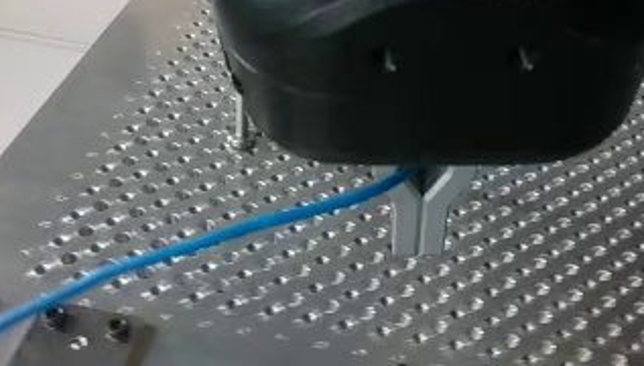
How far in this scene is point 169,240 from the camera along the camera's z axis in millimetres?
355

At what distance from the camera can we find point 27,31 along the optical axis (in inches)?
62.62

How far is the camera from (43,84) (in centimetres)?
149.8

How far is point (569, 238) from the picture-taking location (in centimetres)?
38.7

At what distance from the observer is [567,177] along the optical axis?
1.414 ft

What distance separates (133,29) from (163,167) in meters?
0.159

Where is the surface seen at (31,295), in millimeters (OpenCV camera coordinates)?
(-145, 57, 321)

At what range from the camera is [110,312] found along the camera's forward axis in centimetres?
31.6

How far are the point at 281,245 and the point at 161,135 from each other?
0.401 feet

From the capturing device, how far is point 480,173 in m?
0.425

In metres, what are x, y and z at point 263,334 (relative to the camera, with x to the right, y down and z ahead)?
(-0.030, 0.078, 0.317)

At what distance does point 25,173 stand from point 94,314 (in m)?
0.116

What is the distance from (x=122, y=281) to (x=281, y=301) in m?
0.083

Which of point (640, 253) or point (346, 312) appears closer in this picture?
point (346, 312)

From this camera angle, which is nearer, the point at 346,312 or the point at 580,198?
the point at 346,312

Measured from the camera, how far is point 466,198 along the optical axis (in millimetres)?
407

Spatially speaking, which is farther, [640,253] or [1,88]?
[1,88]
